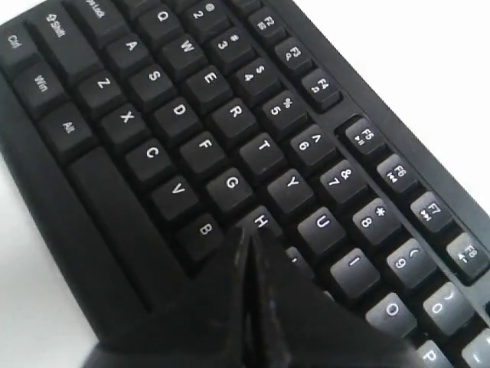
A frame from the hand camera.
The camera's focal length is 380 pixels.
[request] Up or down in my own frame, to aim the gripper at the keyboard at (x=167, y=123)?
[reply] Up
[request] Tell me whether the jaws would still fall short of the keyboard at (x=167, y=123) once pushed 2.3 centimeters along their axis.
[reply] Yes
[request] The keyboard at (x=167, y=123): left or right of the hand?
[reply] Left
